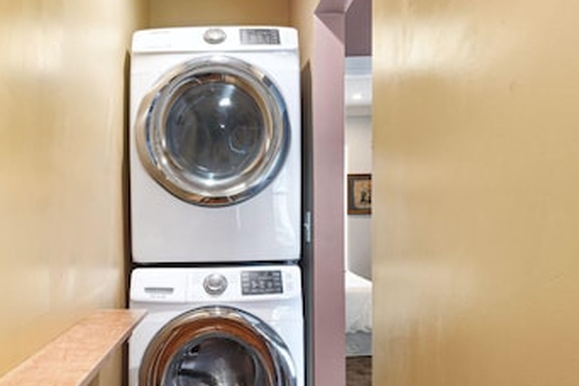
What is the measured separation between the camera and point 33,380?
2.95 ft

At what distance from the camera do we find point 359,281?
183 inches

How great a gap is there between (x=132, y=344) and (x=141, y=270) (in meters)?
0.31

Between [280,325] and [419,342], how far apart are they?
1094 millimetres

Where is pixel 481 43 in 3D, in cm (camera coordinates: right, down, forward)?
(29, -22, 87)

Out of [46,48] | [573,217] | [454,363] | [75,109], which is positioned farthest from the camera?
[75,109]

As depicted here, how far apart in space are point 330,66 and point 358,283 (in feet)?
8.60

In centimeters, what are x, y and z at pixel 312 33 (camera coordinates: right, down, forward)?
(8, -66, 235)

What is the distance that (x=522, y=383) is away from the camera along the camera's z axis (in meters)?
0.72

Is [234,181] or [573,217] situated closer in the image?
[573,217]

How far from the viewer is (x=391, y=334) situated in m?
1.24

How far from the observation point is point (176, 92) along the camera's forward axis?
7.17 feet

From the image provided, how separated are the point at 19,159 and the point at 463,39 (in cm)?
87

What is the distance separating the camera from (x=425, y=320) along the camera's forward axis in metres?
1.04

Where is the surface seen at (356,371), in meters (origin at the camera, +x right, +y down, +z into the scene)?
(0.50, 1.37, 3.97)

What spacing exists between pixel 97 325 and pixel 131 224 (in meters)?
0.86

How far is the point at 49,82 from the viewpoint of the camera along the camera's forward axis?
1.28 metres

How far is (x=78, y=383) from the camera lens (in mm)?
885

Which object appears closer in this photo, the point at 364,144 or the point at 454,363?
the point at 454,363

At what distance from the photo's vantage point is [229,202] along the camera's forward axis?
2.17 m

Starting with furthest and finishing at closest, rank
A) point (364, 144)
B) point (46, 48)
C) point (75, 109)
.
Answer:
point (364, 144) → point (75, 109) → point (46, 48)

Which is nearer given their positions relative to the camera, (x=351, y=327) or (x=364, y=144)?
(x=351, y=327)

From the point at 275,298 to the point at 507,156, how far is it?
144 centimetres
